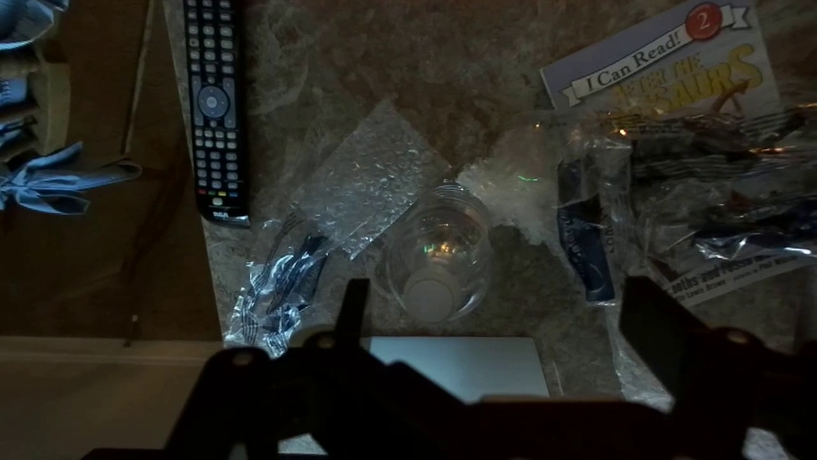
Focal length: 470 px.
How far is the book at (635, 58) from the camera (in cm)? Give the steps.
Actual size ≈ 15.4 cm
Edges: (557, 60), (768, 57)
Size in pixels = √((768 - 557)² + (60 - 57)²) = 211 px
Depth = focal length · actual size / size in pixels = 470 · 15.4 / 211 = 34.3 cm
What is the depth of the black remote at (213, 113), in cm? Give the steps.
Actual size ≈ 4.6 cm
Edges: (190, 114), (243, 112)
Size in pixels = √((243 - 190)² + (114 - 112)²) = 53 px
Depth = focal length · actual size / size in pixels = 470 · 4.6 / 53 = 40.8 cm
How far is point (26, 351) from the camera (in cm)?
126.9
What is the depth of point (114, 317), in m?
1.243
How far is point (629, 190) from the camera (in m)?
0.353
